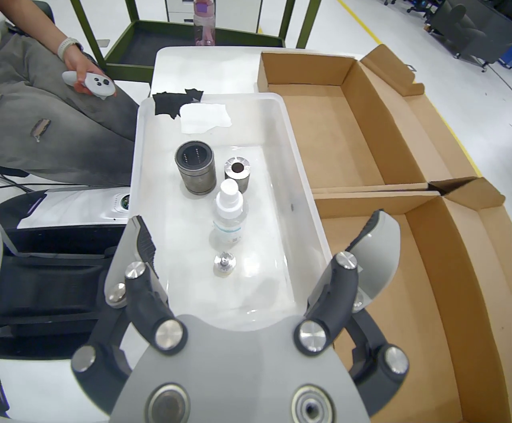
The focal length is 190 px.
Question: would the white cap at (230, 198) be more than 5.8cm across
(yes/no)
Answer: no

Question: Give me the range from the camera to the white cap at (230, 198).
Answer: 18.8cm

